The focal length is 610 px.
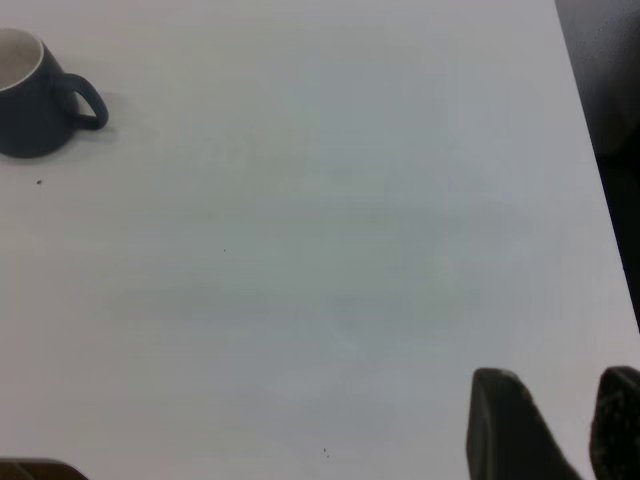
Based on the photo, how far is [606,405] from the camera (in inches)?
4.80

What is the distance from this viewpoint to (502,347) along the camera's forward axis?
493 mm

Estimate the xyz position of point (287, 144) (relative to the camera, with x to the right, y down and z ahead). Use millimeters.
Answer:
(-26, -98, 591)

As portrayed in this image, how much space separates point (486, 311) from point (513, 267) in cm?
5.0

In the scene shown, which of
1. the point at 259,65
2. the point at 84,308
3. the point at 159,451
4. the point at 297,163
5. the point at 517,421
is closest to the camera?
the point at 517,421

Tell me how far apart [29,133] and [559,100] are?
1.670 ft

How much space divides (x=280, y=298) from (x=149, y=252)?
12.3 cm

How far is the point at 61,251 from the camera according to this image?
0.53 meters

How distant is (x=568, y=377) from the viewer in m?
0.48

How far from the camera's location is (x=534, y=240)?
21.36 inches

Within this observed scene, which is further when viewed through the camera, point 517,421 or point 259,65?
point 259,65

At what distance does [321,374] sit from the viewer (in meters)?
0.48

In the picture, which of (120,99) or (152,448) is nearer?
(152,448)

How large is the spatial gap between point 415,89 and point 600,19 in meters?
0.51

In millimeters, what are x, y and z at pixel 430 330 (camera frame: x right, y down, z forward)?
(95, 70, 499)

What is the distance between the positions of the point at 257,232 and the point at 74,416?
0.21 metres

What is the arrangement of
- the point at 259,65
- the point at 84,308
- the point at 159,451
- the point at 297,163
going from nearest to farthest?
the point at 159,451, the point at 84,308, the point at 297,163, the point at 259,65

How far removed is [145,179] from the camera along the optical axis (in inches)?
22.40

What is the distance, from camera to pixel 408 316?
1.657 ft

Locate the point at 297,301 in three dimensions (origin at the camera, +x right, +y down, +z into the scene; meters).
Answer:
(-0.014, 0.047, 0.510)

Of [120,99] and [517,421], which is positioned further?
[120,99]

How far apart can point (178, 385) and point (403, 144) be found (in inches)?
12.07

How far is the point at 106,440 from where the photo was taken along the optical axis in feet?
1.49
